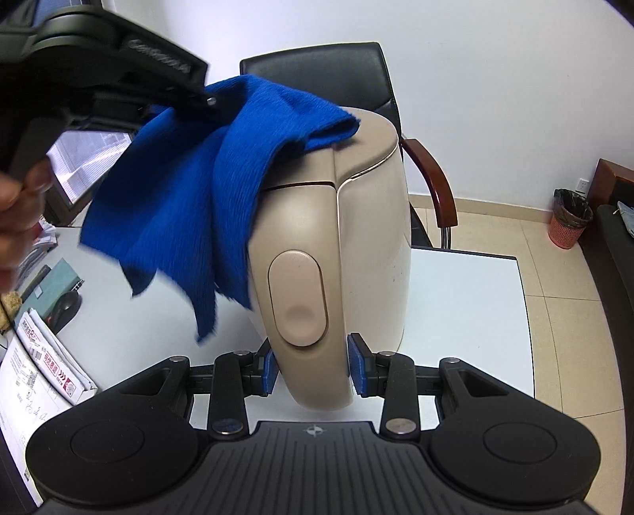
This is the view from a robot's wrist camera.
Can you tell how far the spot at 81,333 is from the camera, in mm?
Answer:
301 millimeters
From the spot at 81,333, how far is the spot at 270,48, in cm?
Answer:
150.4 centimeters
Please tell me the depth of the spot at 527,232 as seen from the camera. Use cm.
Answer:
132.6 centimeters
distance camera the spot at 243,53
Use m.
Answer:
1.211 meters
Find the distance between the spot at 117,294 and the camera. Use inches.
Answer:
13.3 inches
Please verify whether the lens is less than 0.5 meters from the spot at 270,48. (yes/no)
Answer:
no
